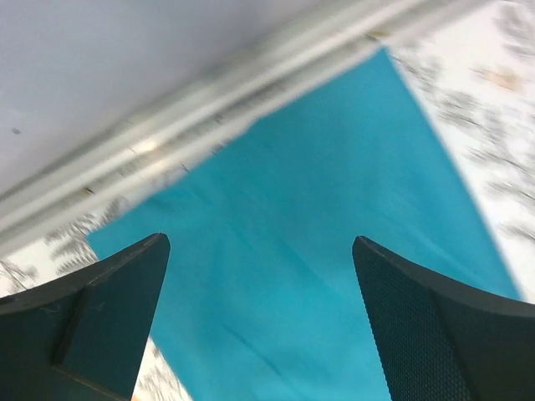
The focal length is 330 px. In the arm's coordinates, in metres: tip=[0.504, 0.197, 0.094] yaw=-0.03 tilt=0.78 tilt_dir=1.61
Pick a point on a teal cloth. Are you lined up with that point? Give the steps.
Teal cloth: at (261, 319)
Where the gripper would land if lowered vertically: (267, 218)
Gap right in the image ~ -0.005 m
Gap up in the image ~ -0.075 m
Image right, in the arm's axes = (cos(yaw), sin(yaw)) = (cos(-0.03), sin(-0.03)) = (1.000, -0.030)
Image up, in the arm's axes = (-sin(yaw), cos(yaw)) = (0.030, 1.000)
Move = gap right * image right + gap up * image up = -0.005 * (1.000, -0.030) + (-0.075) * (0.030, 1.000) = (-0.007, -0.075) m
Goal = tip + move = (0.504, 0.197) + (-0.007, -0.075) = (0.497, 0.122) m
Length of the move = sqrt((-0.007)**2 + (-0.075)**2) = 0.075 m
Lined up (within 0.02 m)? 0.075 >= 0.02, so no
